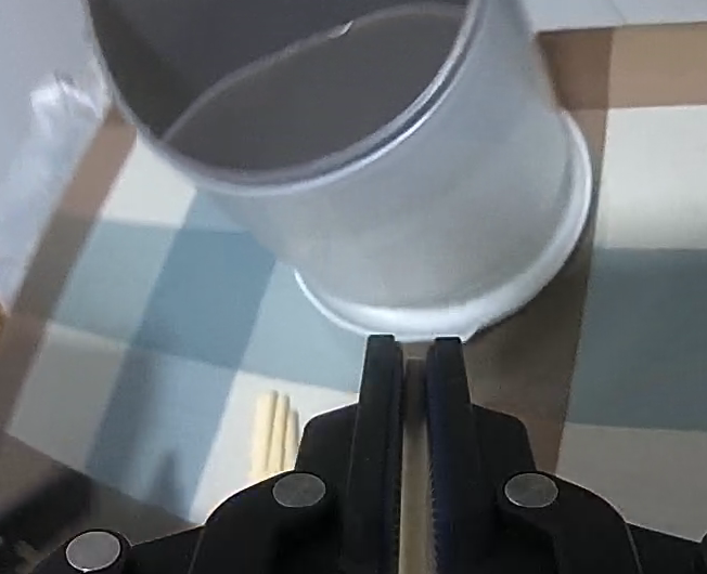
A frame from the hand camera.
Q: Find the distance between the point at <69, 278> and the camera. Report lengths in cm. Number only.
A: 33.4
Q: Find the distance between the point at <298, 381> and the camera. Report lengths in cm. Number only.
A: 24.9
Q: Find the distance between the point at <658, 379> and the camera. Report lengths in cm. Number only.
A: 19.1
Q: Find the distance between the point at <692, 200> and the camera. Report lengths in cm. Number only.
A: 21.0
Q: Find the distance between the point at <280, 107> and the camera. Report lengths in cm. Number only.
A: 16.0
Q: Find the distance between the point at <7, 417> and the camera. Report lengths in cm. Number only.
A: 30.6
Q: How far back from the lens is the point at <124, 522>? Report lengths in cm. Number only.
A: 25.0
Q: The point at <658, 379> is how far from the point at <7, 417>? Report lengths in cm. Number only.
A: 29.7
